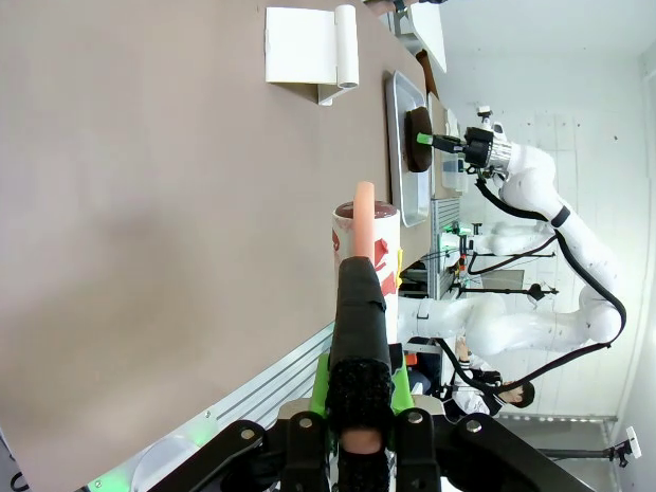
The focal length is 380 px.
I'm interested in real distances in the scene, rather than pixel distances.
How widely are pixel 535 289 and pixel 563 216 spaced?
1960 millimetres

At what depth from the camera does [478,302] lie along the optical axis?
3.391ft

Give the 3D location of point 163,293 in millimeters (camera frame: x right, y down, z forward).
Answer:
(-139, 40, 304)

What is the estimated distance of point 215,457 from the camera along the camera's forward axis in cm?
8.8

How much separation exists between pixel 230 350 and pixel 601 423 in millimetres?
4927

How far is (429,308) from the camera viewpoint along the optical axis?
1066 millimetres

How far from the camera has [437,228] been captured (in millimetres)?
2177

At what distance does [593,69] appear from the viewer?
2.875 m

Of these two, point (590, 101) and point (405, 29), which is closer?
point (405, 29)

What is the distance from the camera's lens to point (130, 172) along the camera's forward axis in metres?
0.270

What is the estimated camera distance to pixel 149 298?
291mm

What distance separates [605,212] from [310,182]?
380.0 centimetres

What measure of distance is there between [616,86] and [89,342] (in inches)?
168.99

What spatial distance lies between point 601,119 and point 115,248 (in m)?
4.118

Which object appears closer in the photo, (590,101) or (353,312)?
(353,312)

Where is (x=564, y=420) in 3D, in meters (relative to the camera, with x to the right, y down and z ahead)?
(2.854, 2.099, 3.679)

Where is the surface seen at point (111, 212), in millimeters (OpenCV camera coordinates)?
(-163, -26, 257)

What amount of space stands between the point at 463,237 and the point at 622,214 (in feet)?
7.358

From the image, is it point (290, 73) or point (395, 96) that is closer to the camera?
point (290, 73)

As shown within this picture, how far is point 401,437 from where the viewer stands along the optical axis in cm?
9.4

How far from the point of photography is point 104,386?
24.5 cm

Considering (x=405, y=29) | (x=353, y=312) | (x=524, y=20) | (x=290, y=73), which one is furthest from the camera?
(x=524, y=20)

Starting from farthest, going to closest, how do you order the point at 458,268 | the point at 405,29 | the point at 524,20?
the point at 524,20
the point at 458,268
the point at 405,29
